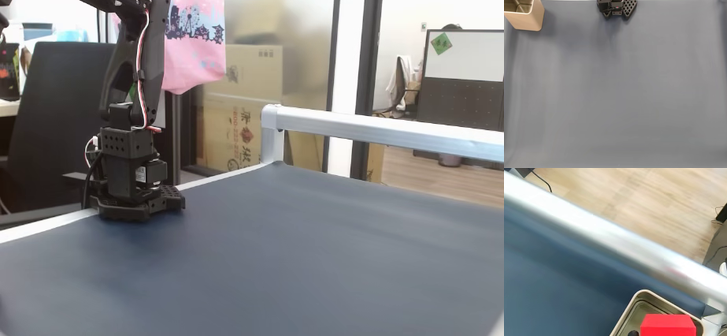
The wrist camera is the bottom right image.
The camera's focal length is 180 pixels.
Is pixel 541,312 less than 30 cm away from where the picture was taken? yes
